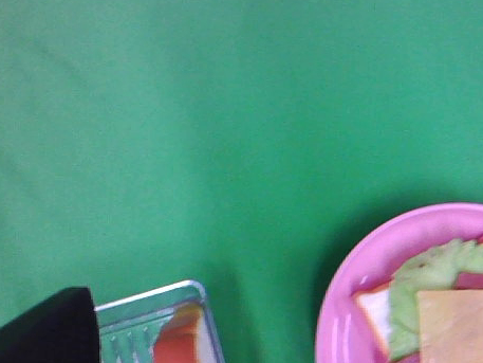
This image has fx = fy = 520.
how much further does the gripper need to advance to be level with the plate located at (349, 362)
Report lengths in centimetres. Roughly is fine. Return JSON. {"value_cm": 19}
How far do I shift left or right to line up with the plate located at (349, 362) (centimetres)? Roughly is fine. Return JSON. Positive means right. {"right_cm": 3}
